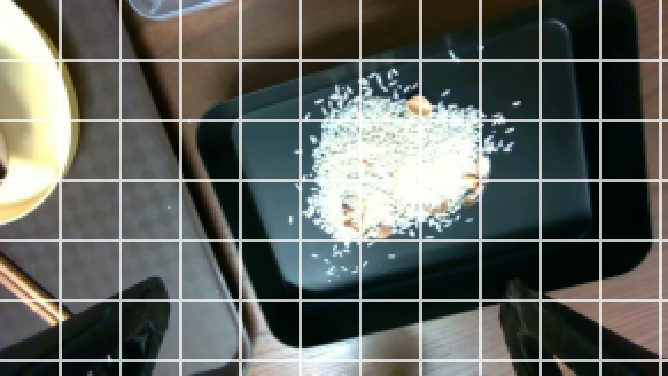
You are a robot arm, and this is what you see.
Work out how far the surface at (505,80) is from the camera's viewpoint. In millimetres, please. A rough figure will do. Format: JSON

{"result_mm": 235}

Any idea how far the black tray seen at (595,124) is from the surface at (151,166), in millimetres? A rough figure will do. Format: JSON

{"result_mm": 323}

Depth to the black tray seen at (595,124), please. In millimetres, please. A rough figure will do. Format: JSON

{"result_mm": 232}

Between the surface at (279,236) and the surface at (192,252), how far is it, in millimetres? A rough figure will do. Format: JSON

{"result_mm": 73}

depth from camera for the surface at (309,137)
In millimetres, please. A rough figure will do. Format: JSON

{"result_mm": 249}

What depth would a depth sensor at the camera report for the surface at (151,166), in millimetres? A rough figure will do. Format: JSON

{"result_mm": 259}

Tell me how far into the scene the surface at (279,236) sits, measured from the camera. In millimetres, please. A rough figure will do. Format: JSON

{"result_mm": 270}

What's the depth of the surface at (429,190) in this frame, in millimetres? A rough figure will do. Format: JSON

{"result_mm": 255}

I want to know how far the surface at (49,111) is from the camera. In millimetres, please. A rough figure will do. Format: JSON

{"result_mm": 249}

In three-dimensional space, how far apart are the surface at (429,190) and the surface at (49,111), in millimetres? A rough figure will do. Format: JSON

{"result_mm": 289}

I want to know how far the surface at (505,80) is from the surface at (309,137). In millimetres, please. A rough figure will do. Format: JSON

{"result_mm": 144}

